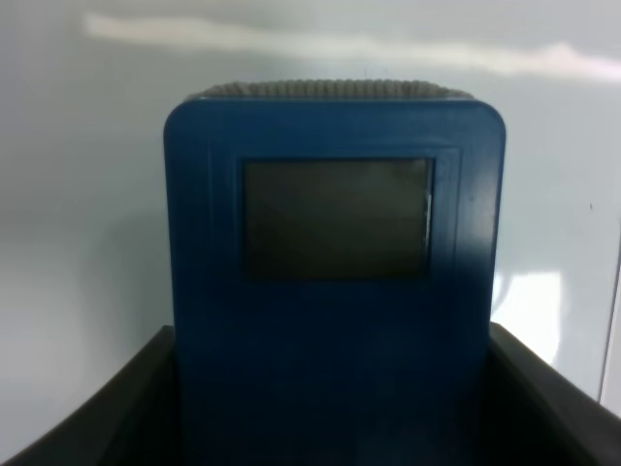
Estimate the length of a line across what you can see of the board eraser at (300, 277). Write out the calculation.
Actual size: about 5.7 cm
Endpoints: (173, 277), (492, 277)
Apparent size = 492 - 173 = 319 px
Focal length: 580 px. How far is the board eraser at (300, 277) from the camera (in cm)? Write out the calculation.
Distance = focal length * actual size / apparent size = 580 * 5.7 / 319 = 10.4 cm
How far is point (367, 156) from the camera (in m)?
0.099
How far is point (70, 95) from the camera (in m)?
0.173
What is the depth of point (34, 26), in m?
0.170
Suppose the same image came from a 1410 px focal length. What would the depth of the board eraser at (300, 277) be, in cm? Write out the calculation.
Distance = focal length * actual size / apparent size = 1410 * 5.7 / 319 = 25.2 cm
